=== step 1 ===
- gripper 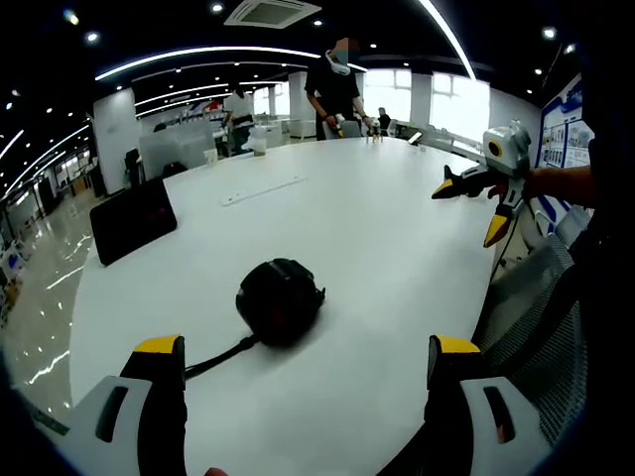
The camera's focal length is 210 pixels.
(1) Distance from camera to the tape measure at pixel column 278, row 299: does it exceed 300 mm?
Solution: no
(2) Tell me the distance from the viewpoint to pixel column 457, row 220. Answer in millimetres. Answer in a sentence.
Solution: Looking through the camera, pixel column 457, row 220 is about 464 mm away.
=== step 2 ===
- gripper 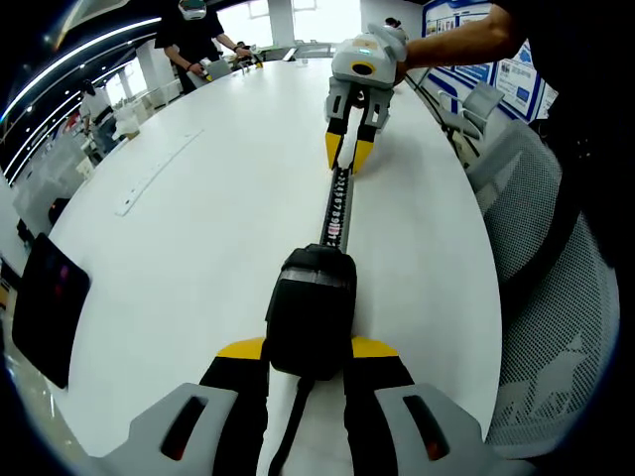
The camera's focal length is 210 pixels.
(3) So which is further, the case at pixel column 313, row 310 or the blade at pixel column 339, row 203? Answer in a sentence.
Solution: Measured from the camera, the farther of the case at pixel column 313, row 310 and the blade at pixel column 339, row 203 is the blade.
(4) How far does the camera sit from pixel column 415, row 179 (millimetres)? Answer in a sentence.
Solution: Pixel column 415, row 179 sits 282 mm from the camera.
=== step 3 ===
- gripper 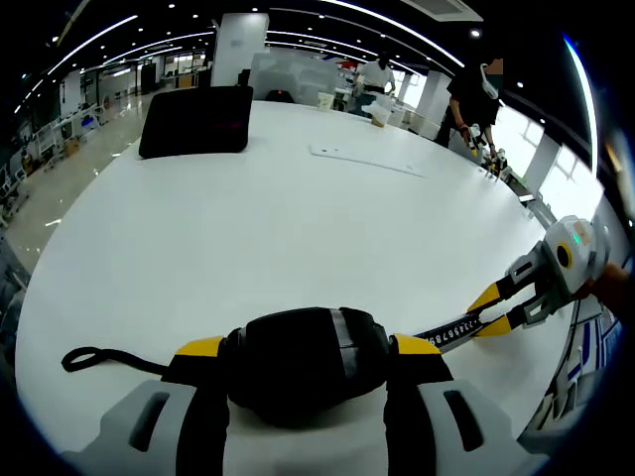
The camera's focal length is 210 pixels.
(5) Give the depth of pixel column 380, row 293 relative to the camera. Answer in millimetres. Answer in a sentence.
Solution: Pixel column 380, row 293 lies at roughly 206 mm from the camera.
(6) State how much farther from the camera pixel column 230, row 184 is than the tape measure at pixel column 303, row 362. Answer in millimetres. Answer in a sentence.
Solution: The extra depth of pixel column 230, row 184 over the tape measure at pixel column 303, row 362 is 214 mm.
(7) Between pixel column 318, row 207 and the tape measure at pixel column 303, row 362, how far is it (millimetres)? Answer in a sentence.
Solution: Pixel column 318, row 207 lies at a distance from the tape measure at pixel column 303, row 362 of about 234 mm.
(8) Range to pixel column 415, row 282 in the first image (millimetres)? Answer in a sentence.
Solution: Pixel column 415, row 282 in the first image lies at roughly 299 mm from the camera.
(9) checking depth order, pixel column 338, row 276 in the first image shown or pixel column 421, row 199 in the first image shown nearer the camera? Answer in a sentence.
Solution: When pixel column 338, row 276 in the first image shown and pixel column 421, row 199 in the first image shown are compared by distance to the camera, the closer is pixel column 338, row 276 in the first image shown.
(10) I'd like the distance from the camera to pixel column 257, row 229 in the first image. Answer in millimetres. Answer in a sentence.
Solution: Along the camera's viewing axis, pixel column 257, row 229 in the first image is 427 mm out.
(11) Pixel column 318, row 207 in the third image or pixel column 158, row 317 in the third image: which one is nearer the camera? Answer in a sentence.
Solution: Out of pixel column 318, row 207 in the third image and pixel column 158, row 317 in the third image, closest to the camera is pixel column 158, row 317 in the third image.
